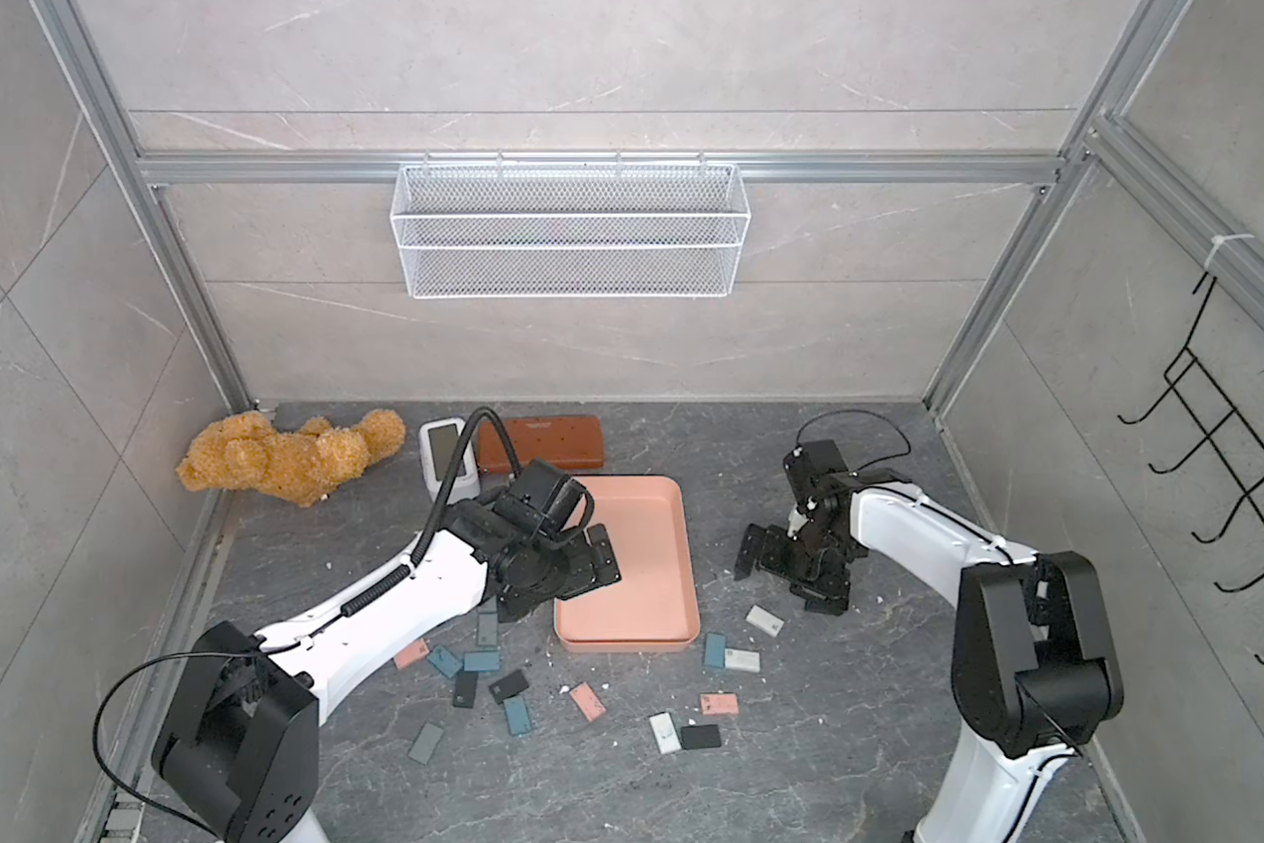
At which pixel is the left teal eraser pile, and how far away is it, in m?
(441, 659), 0.933 m
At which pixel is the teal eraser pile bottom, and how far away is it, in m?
(518, 717), 0.889 m
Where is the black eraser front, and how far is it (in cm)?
(692, 735), 88.7 cm
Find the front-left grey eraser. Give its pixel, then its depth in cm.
(425, 741), 87.4 cm
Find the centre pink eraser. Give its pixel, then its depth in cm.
(588, 702), 89.9 cm
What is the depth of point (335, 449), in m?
0.97
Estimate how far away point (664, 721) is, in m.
0.89
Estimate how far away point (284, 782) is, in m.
0.45
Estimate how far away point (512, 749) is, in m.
0.87
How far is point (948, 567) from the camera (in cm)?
58.0
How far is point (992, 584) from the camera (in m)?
0.52
